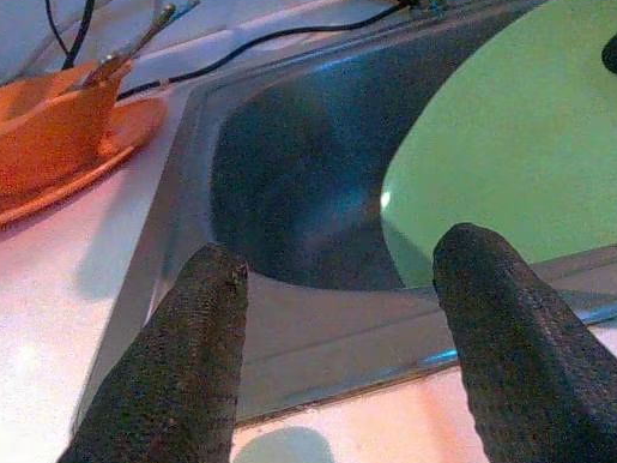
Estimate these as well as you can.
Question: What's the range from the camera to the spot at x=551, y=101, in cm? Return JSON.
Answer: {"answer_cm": 25.2}

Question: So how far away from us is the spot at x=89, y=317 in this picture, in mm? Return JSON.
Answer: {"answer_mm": 218}

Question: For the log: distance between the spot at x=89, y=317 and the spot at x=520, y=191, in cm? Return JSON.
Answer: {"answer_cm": 22.0}

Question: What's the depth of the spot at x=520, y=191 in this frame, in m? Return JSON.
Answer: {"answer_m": 0.252}

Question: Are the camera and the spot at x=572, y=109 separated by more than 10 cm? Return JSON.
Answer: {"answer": true}

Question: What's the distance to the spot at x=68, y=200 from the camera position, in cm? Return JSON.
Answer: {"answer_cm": 34.7}

